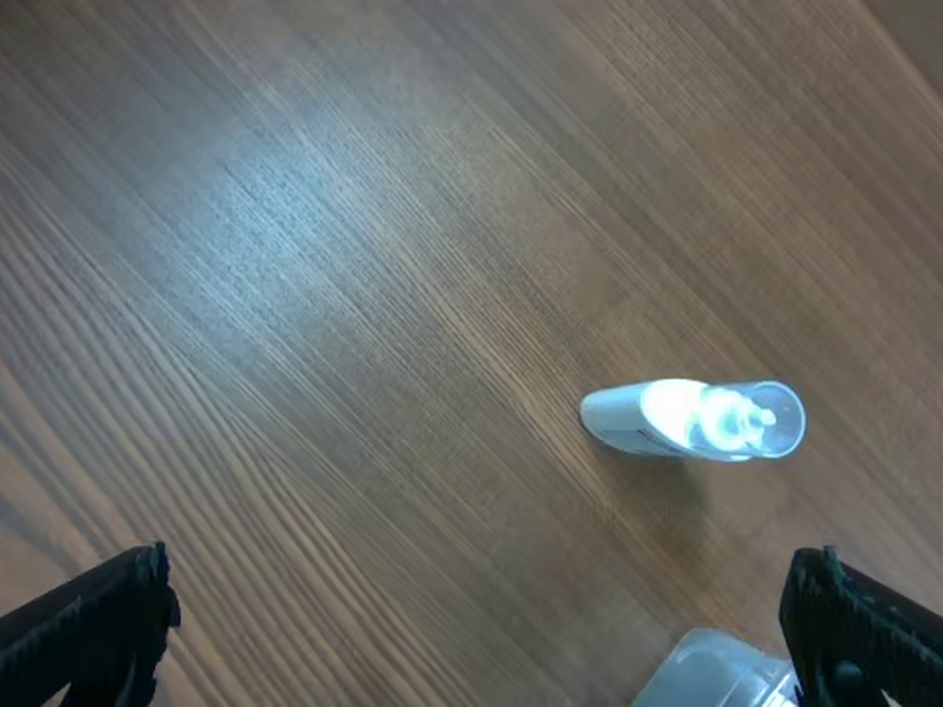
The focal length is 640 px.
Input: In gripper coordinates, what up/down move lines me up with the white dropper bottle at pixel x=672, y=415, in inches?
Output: down 3.0 inches
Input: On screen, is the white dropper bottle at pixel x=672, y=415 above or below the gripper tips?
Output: above
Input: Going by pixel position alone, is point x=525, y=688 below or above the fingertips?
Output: below
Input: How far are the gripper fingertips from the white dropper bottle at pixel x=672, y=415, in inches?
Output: 8.1 inches
